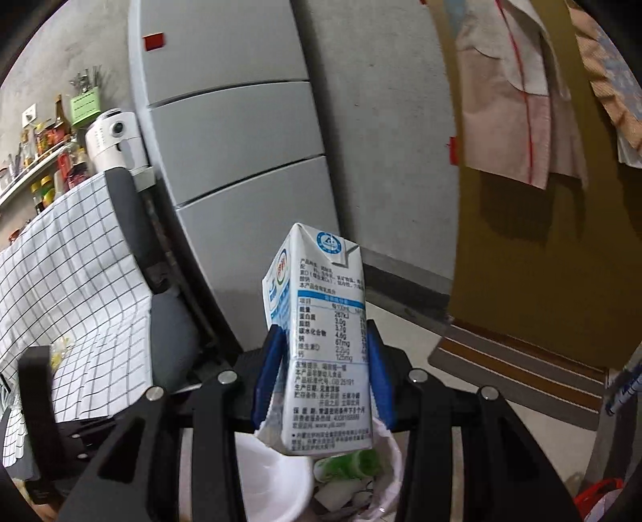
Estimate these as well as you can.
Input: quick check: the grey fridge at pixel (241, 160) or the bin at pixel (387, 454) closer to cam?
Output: the bin
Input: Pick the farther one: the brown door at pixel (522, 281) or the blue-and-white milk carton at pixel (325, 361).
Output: the brown door
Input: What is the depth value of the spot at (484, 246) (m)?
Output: 0.537 m
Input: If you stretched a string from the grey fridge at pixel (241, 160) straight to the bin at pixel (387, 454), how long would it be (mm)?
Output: 720 mm
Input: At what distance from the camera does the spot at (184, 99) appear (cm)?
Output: 41.7 cm
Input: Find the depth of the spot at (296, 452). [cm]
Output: 7.4 cm
